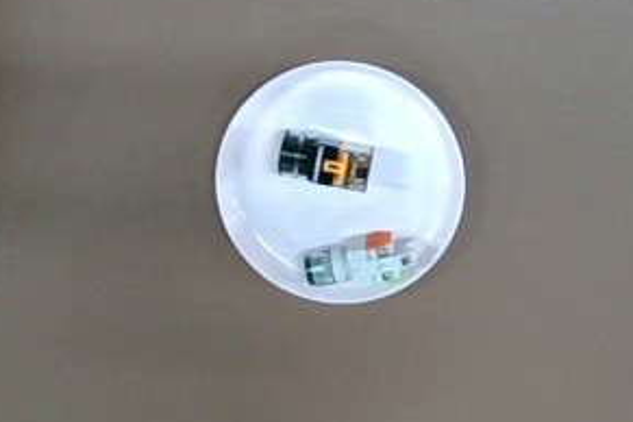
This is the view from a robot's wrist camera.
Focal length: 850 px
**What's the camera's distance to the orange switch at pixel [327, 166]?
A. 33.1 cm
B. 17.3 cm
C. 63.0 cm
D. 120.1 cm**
C

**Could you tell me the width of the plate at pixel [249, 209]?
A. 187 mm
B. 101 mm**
A

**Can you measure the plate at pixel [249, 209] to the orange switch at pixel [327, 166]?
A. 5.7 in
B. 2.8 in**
B

